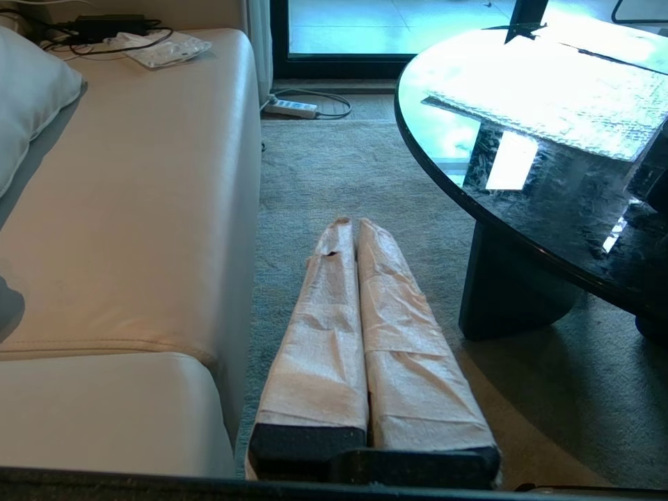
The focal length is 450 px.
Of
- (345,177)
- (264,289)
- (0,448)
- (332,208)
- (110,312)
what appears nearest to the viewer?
(0,448)

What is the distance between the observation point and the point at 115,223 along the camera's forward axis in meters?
0.476

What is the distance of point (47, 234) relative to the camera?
0.455 metres

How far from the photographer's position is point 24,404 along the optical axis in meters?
0.327

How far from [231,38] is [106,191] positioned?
0.512 metres

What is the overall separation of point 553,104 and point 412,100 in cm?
21.6

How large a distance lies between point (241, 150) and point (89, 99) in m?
0.238

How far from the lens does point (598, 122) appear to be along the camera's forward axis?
678 mm

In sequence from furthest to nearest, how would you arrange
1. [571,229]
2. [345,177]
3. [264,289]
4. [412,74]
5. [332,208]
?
[345,177], [332,208], [264,289], [412,74], [571,229]

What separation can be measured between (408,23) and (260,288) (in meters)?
1.621

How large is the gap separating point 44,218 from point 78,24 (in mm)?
559

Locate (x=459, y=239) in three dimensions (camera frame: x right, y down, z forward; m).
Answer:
(0.307, -0.027, 1.142)

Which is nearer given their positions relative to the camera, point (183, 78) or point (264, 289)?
point (183, 78)

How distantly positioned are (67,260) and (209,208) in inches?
6.18

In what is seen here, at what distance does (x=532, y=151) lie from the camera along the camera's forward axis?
24.31 inches

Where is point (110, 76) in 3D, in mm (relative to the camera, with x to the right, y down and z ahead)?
(-359, -278, 705)

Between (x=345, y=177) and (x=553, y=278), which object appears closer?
(x=553, y=278)

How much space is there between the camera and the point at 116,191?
1.672 feet

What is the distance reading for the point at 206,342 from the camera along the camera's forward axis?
402 millimetres

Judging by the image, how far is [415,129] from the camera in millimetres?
656

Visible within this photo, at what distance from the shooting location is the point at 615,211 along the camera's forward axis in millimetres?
527

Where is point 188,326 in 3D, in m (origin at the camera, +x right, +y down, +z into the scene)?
(-0.132, 0.069, 0.401)

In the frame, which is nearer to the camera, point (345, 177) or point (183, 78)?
point (183, 78)
